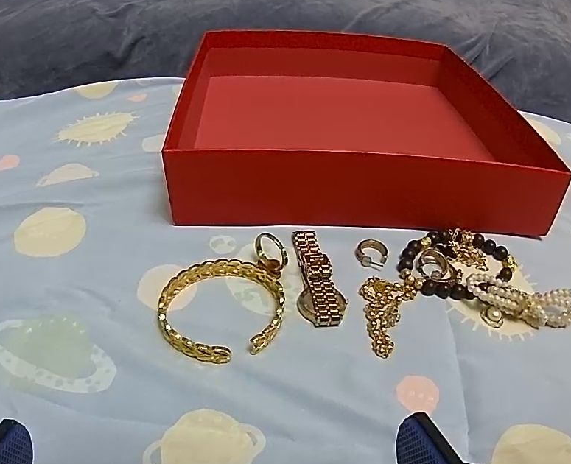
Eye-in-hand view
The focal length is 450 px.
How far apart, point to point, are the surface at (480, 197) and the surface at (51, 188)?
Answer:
Approx. 10.6 inches.
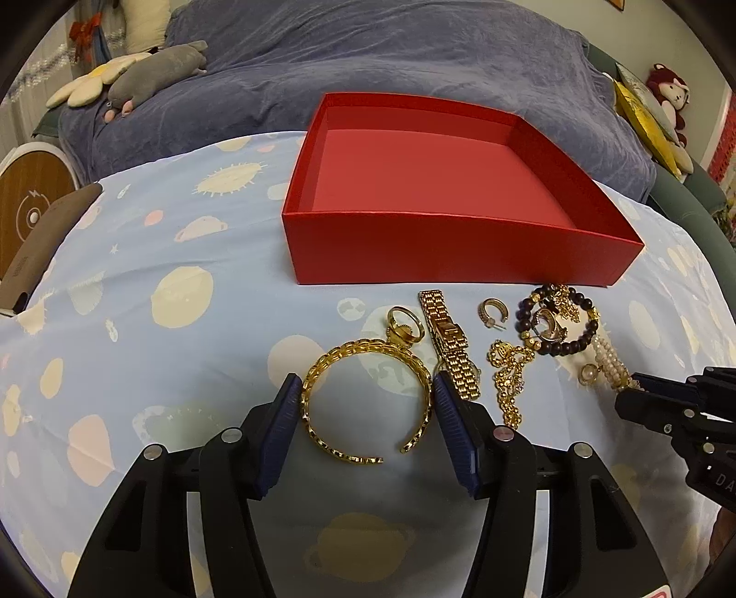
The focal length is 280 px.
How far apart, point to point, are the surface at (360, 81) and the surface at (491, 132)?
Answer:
Approx. 17.9 inches.
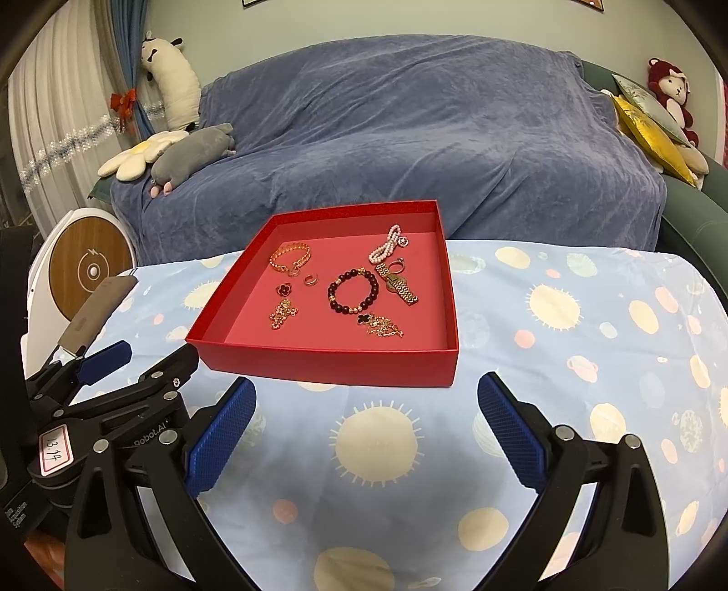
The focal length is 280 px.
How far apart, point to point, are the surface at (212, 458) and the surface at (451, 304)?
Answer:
Approx. 7.6 inches.
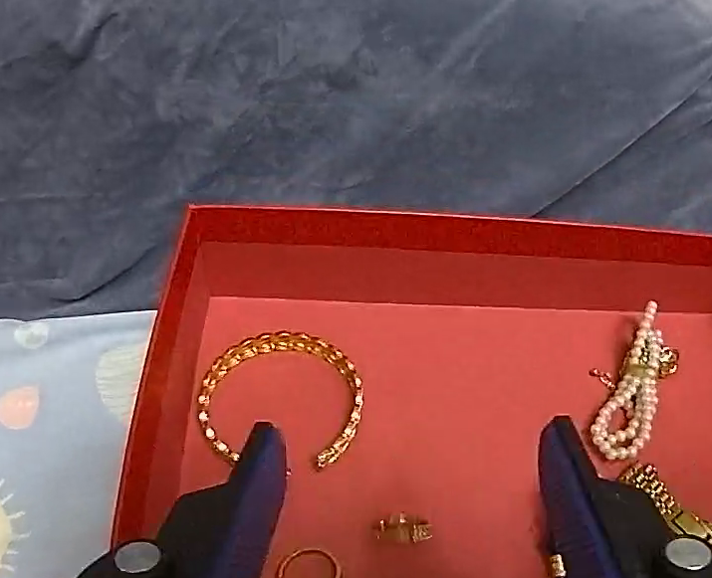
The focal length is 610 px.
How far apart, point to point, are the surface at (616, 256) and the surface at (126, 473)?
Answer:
Approx. 7.5 inches.
